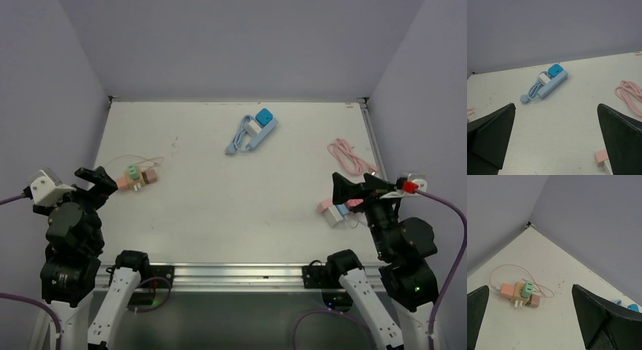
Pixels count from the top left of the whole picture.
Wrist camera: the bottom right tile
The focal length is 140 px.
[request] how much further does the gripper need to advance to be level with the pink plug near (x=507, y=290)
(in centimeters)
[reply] 16.5 cm
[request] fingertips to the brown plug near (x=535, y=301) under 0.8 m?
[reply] yes
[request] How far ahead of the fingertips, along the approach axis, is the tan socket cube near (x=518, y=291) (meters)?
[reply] 0.164 m
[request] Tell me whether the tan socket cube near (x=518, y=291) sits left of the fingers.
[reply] yes
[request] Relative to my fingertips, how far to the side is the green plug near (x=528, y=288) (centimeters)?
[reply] left 2.3 cm
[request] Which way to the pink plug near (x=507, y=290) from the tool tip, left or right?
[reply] left
